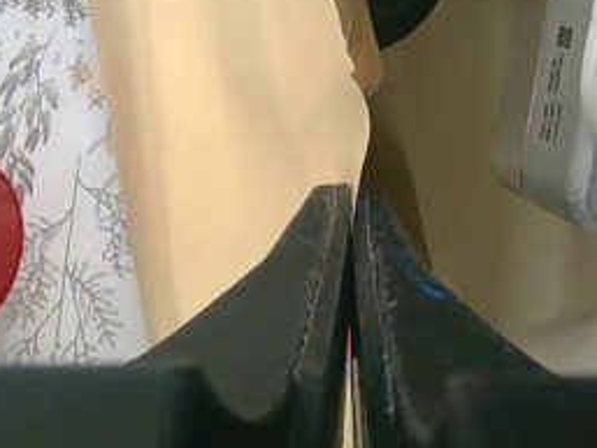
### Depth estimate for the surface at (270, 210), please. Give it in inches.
6.7 inches from the camera.

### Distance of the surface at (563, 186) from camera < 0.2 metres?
Yes

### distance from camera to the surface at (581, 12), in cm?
Looks like 12.6 centimetres.

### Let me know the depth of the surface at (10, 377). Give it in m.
The camera is 0.035 metres from the surface at (10, 377).

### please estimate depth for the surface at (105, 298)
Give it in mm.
Around 432 millimetres.

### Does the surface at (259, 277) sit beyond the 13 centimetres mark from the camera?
No

